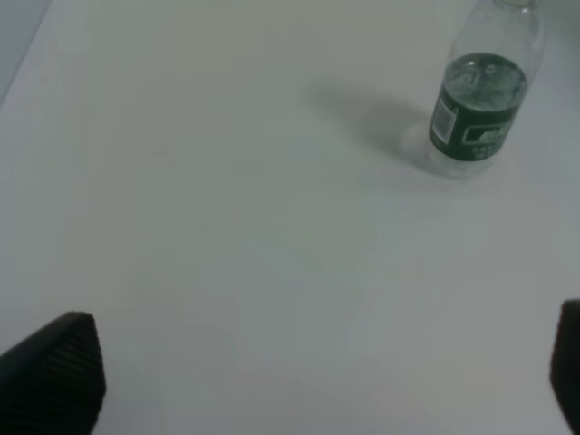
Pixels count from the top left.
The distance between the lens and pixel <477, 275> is three hundred sixty-seven millimetres.
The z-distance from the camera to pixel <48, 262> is three hundred seventy-six millimetres.
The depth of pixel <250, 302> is three hundred fifty-five millimetres.
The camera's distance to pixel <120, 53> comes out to five hundred twenty-seven millimetres.
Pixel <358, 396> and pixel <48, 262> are two hundred twenty-three millimetres apart.
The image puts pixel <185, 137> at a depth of four hundred fifty-five millimetres.
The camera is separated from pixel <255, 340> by three hundred thirty-eight millimetres.
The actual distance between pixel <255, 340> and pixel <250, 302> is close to twenty-seven millimetres.
